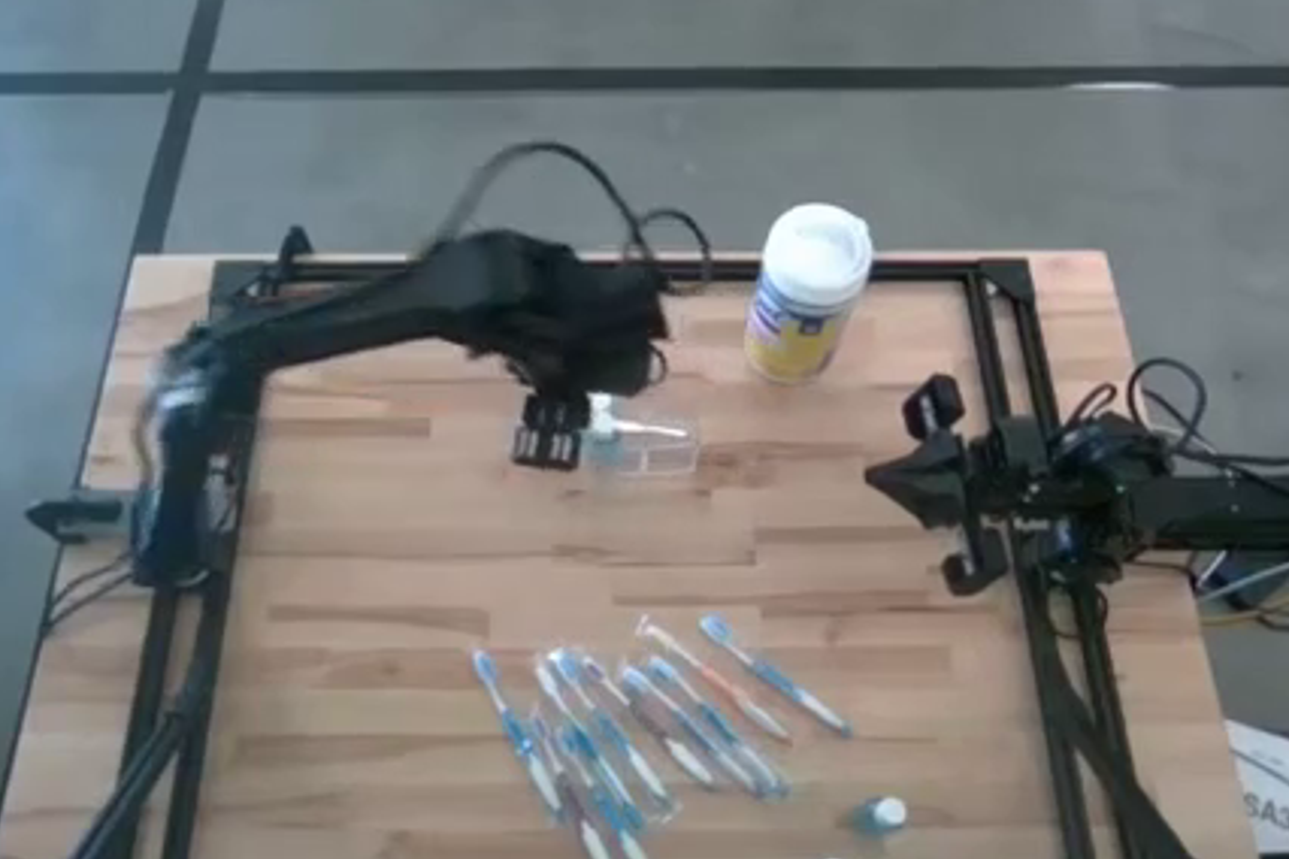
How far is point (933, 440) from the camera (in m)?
0.830
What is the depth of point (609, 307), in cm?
70.1
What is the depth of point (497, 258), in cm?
65.8
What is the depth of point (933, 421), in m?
0.857
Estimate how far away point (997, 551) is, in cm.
76.6
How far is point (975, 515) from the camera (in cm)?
80.0
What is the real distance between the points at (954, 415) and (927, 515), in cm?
9.2
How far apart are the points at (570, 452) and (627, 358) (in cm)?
9.2
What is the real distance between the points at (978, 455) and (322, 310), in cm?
54.6
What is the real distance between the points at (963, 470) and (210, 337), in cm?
60.7
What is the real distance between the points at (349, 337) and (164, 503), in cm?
30.2
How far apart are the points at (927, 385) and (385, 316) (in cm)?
48.7
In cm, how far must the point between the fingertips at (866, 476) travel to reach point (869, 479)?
0.5
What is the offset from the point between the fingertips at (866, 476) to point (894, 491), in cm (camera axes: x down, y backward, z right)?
1.3, -0.4, 2.4
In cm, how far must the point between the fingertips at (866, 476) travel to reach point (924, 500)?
6.0
